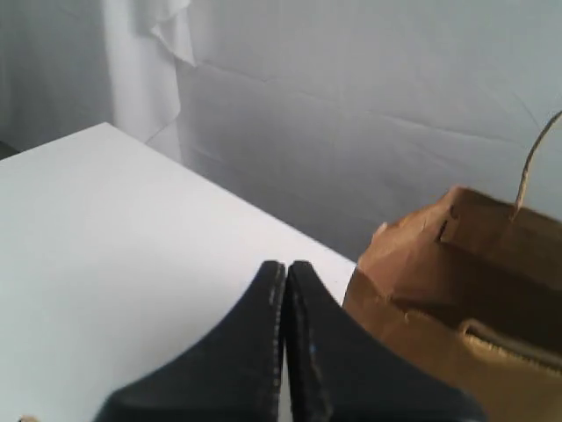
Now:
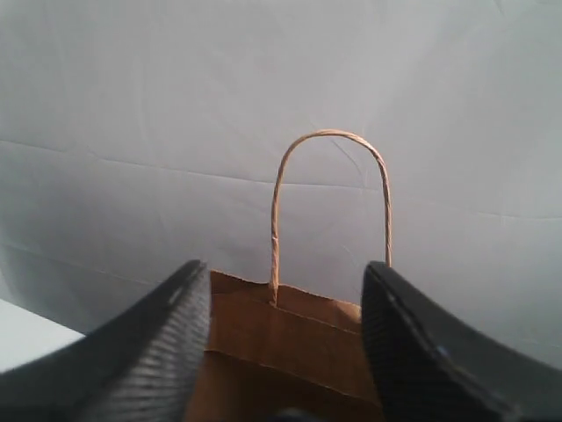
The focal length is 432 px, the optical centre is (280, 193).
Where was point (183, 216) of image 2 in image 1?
[356, 149]
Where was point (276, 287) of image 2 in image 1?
[519, 208]
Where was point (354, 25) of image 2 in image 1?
out of view
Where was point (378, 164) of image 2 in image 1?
[561, 128]
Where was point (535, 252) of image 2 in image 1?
out of view
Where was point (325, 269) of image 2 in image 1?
hidden
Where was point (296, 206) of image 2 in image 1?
[467, 154]
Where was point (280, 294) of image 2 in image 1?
[519, 213]
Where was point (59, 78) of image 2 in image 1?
[276, 17]
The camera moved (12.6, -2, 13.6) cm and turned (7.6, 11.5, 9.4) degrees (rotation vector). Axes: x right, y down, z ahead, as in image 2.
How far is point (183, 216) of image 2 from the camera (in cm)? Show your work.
Match in image 1: (356, 149)
Lens distortion: small
With the camera's turn undone = (356, 149) rotated by (-7.6, -11.5, -9.4) degrees = (265, 202)
Shift in x = 265 - 183 = 82 px
Pixels from centre = 265 - 280 = -15 px
Depth = (focal length * move right - pixels from centre * move ahead) / shift = (432 * 12.6 - (-15) * 13.6) / 82 = (5443.2 - (-204)) / 82 = 5647.2 / 82 = 68.9 cm
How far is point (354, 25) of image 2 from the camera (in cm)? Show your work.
Match in image 1: out of view, so can't triangulate
Depth by eye ≈ 48.7 cm
